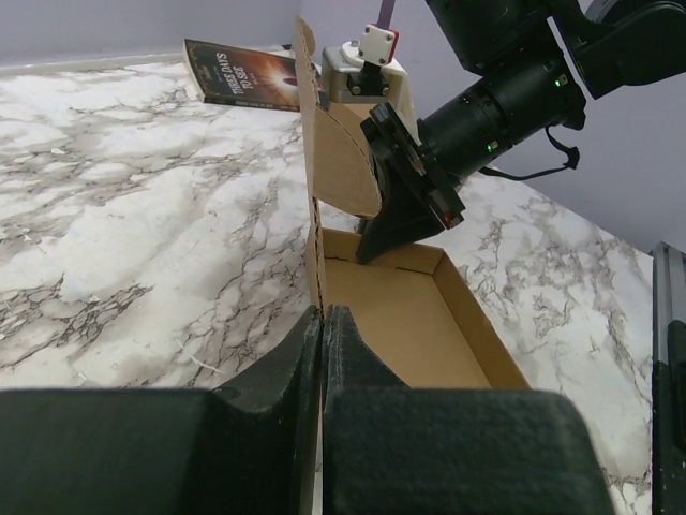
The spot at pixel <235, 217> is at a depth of 0.39 meters.
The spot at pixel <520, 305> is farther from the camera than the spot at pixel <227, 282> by 0.10 meters.
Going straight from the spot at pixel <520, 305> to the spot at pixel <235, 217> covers 0.30 meters.
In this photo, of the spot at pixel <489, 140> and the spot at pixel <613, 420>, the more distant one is the spot at pixel <613, 420>.
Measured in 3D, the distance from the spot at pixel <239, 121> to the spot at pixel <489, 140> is 0.33 meters.
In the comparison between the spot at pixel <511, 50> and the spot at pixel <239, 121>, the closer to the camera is the spot at pixel <511, 50>.
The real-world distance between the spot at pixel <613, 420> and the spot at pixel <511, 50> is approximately 0.31 meters.
